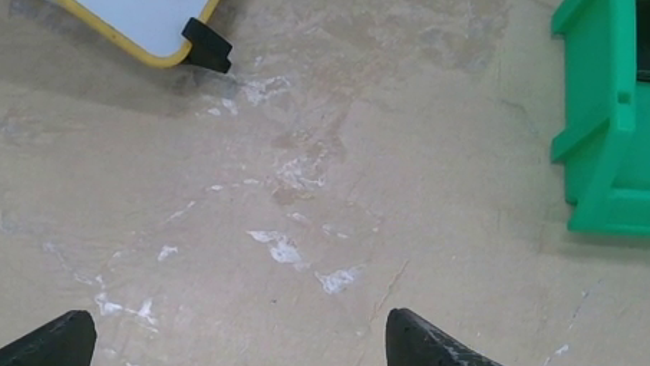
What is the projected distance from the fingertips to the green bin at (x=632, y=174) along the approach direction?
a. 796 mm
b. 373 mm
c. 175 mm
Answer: c
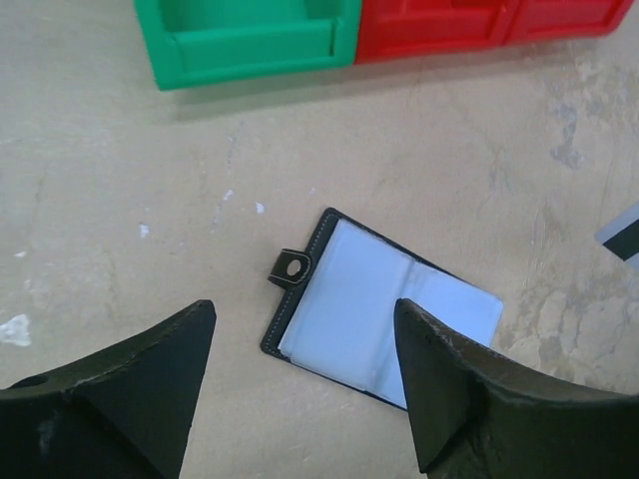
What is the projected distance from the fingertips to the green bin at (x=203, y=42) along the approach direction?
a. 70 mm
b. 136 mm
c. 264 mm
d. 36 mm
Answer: b
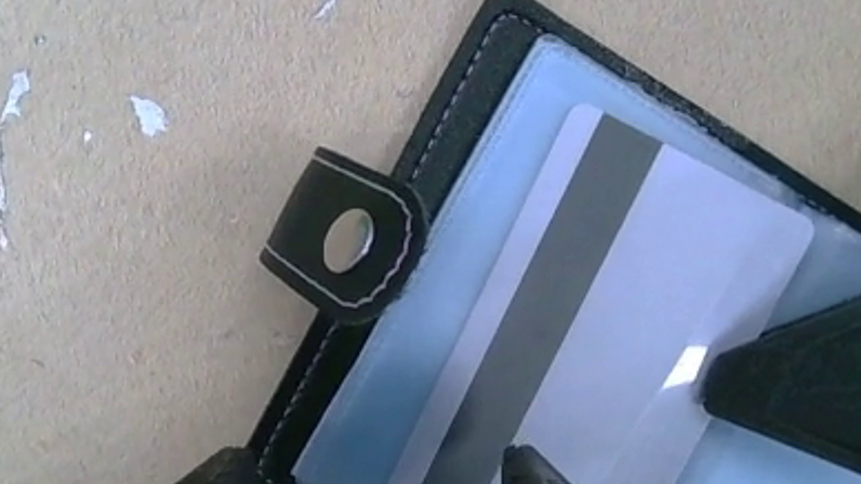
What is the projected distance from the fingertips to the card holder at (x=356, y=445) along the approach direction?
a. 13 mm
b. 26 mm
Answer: a
